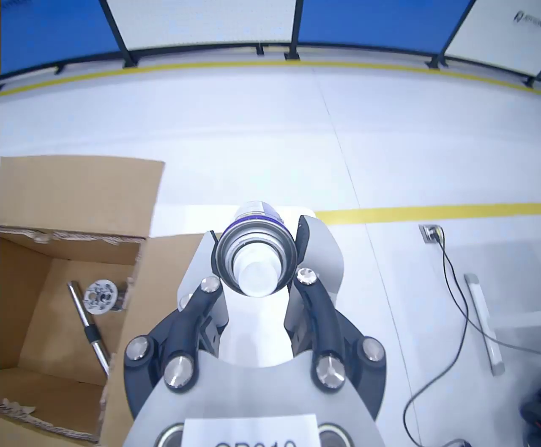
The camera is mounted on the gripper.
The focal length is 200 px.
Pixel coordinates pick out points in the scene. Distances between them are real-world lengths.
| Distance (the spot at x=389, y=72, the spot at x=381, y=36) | 1.1 ft |
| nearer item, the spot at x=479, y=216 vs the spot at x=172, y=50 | The spot at x=479, y=216 |
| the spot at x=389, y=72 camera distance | 5.9 ft |
